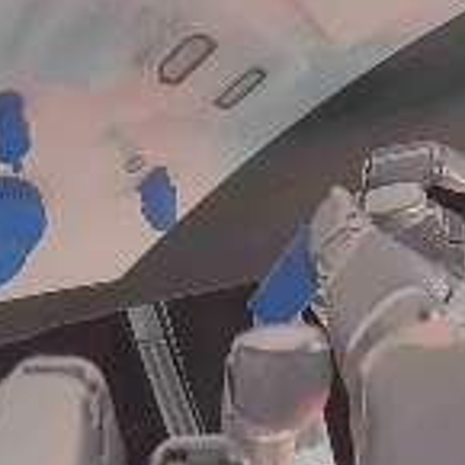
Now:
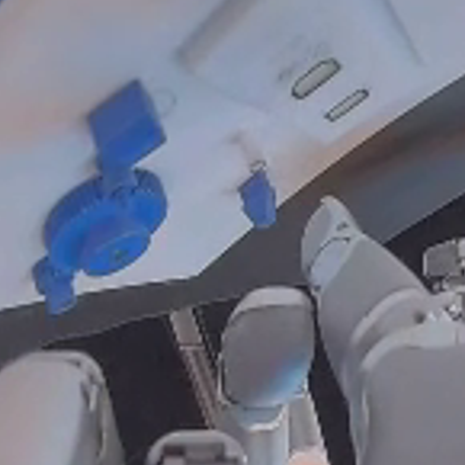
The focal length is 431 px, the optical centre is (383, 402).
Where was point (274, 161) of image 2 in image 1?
[167, 157]
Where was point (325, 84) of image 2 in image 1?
[202, 66]
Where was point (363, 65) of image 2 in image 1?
[247, 40]
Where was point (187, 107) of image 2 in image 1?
[41, 104]
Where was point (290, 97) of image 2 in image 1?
[159, 84]
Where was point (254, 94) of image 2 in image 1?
[112, 83]
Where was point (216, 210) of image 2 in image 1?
[111, 214]
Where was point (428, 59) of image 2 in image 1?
[335, 30]
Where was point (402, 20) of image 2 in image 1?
out of view
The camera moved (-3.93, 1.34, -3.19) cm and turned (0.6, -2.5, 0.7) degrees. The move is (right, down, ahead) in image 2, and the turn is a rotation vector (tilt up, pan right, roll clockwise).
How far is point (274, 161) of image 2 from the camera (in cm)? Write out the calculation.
Match in image 1: (167, 157)
Lens distortion: too large to triangulate
Depth ≈ 24.0 cm
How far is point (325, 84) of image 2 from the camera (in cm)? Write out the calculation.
Match in image 1: (202, 66)
Lens distortion: too large to triangulate
Depth ≈ 17.7 cm
